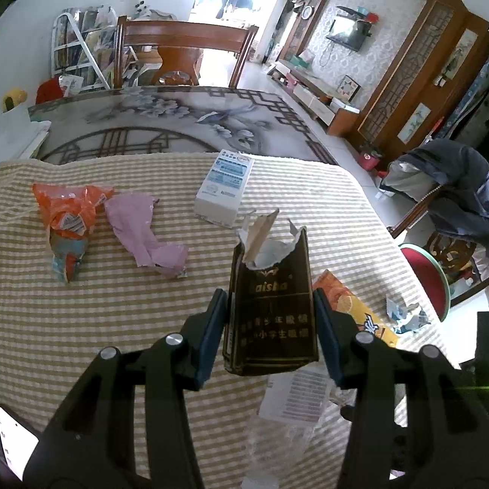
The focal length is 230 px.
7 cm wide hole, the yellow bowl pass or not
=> There isn't a yellow bowl in this view.
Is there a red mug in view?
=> No.
Point to the crumpled pink paper wrapper, then give the depth in cm.
=> <140, 233>, 19.1 cm
Point to the white-and-blue cardboard box.
=> <223, 188>
